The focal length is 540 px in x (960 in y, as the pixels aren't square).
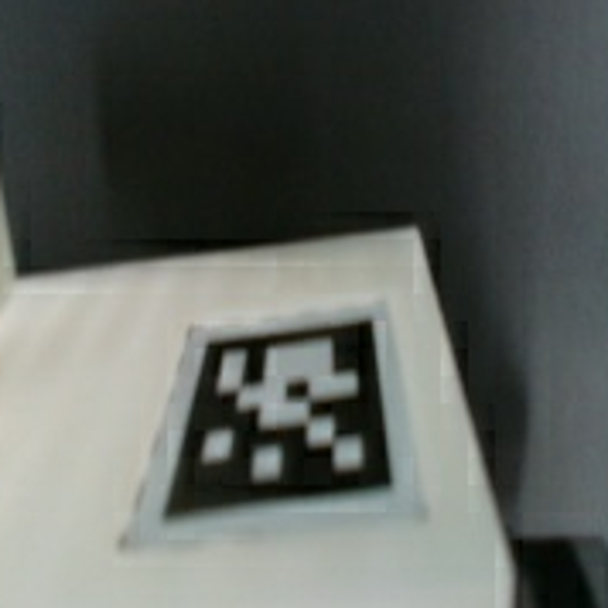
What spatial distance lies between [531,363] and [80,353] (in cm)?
6.4

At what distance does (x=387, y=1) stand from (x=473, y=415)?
0.04 metres

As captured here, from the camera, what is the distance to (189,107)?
0.07 m

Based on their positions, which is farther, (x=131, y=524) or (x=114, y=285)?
(x=114, y=285)

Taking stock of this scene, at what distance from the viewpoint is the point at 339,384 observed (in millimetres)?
57

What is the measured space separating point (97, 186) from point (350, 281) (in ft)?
0.12

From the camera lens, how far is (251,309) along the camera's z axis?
0.229ft

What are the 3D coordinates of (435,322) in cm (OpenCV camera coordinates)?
(1.5, 0.1, 6.2)

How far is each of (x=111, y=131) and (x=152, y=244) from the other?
10 mm

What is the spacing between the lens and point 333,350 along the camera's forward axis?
2.42 inches

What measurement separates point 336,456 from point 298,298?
0.02 metres

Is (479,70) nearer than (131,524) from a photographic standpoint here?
No

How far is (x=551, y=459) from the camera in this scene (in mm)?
85

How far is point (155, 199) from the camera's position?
0.08 m

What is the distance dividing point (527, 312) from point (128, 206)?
60 mm

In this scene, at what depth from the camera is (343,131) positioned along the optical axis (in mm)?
75

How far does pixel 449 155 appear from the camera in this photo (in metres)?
0.07

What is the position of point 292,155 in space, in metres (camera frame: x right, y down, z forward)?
(-0.002, -0.012, 0.076)

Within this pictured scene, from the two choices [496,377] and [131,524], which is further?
[496,377]

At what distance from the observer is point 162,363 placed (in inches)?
2.50

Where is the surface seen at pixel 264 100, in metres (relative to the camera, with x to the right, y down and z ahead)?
(-0.005, -0.016, 0.075)
